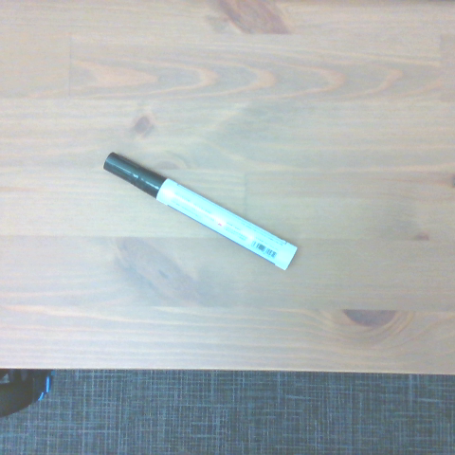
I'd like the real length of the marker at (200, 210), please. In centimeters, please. 13.1 centimeters
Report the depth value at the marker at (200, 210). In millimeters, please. 354 millimeters
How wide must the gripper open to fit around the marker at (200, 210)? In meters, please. 0.015 meters
